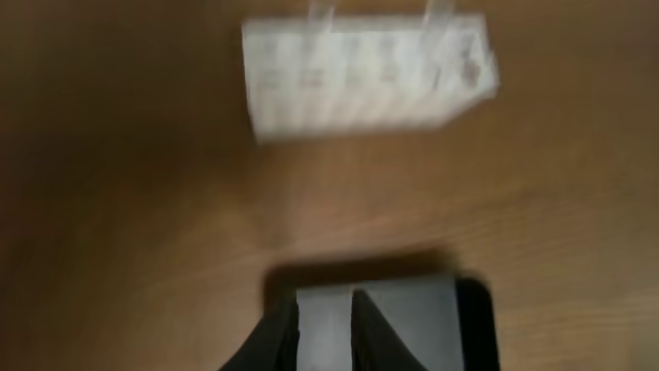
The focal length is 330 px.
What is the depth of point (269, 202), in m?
0.301
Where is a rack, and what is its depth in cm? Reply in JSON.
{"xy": [367, 76], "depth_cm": 23.4}
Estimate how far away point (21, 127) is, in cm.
27.9
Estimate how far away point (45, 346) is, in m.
0.265
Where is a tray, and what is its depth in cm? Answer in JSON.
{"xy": [413, 308], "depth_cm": 30.4}
